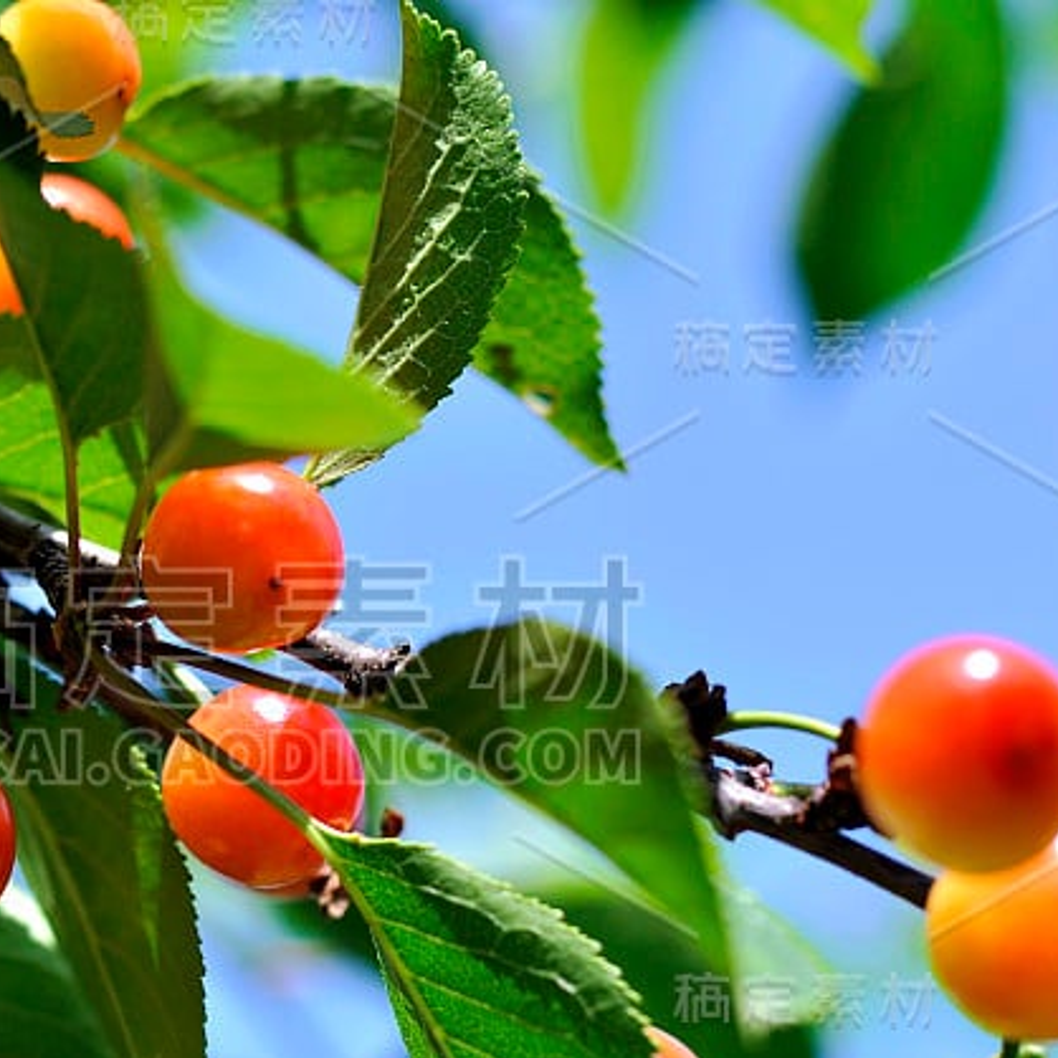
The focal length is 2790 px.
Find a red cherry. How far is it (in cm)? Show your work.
Location: (274, 760)
Edges: (203, 861), (322, 704)
Apparent span = sqrt((322 - 203)^2 + (861 - 704)^2) = 197 px
Actual span ≈ 1.5 cm
Distance = focal length * actual span / apparent span = 2790 * 1.5 / 197 = 21.2 cm
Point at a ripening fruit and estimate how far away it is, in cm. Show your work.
Location: (970, 753)
Edges: (968, 636), (973, 871)
Apparent span = sqrt((973 - 968)^2 + (871 - 636)^2) = 235 px
Actual span ≈ 1.5 cm
Distance = focal length * actual span / apparent span = 2790 * 1.5 / 235 = 17.8 cm
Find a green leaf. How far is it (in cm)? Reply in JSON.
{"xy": [112, 912], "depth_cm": 22.2}
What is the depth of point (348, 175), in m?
0.25
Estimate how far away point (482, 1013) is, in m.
0.20
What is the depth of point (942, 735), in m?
0.18
